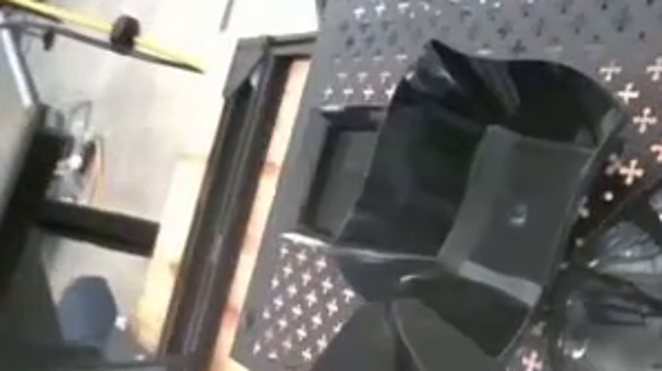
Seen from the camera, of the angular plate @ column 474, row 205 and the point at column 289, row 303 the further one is the point at column 289, row 303.
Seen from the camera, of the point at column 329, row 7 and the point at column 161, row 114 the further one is the point at column 161, row 114.
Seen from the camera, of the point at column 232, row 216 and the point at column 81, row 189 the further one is the point at column 81, row 189.
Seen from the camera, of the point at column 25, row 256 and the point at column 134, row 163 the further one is the point at column 134, row 163.
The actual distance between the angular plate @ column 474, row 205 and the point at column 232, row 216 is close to 42 centimeters.
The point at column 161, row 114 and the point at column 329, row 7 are 278 centimeters apart.
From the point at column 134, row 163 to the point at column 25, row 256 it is 229 centimeters.
